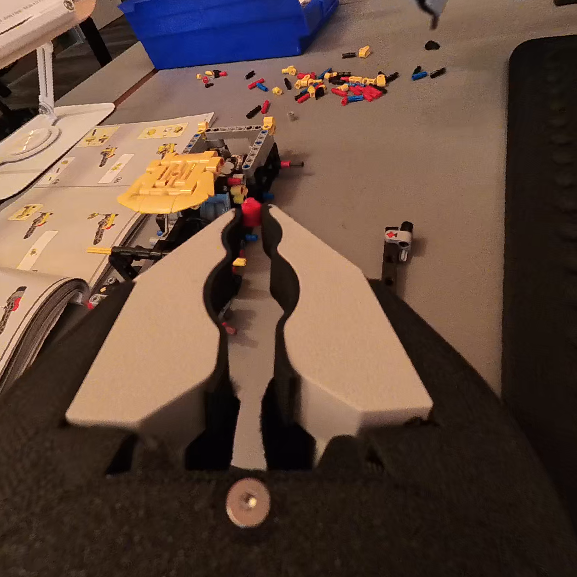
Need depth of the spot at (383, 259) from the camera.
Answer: Maybe 23.2cm.
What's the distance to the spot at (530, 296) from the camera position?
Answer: Around 19.3cm.
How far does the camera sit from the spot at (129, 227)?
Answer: I'd say 30.7cm.
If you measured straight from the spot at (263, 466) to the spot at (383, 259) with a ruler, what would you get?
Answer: It's about 13.2cm.
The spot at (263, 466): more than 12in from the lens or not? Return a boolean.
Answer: false
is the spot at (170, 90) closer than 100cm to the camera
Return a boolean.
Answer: true
